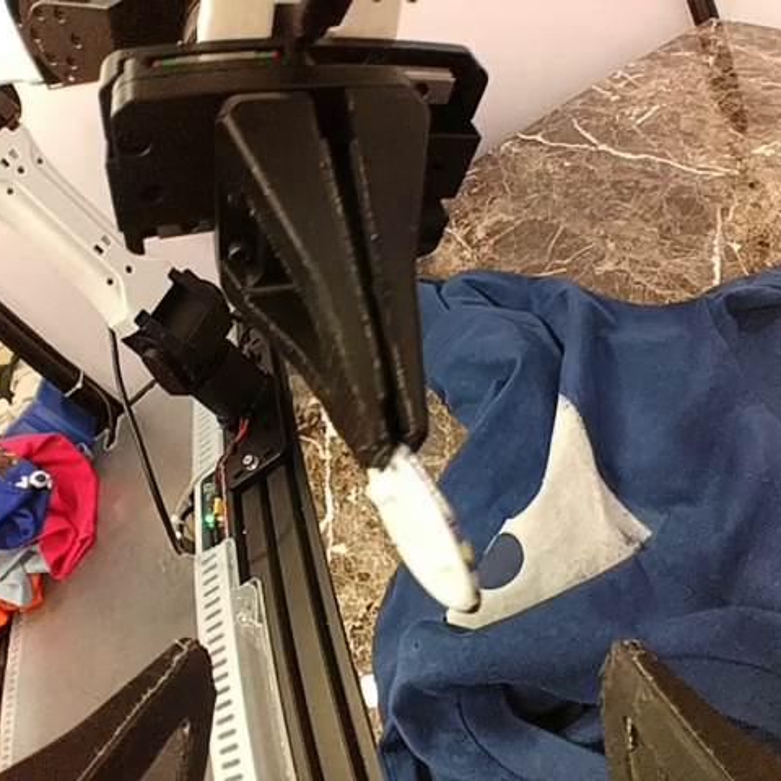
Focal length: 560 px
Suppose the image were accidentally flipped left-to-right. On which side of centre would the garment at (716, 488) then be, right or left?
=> left
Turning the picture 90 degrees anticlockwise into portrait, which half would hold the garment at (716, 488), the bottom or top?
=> top
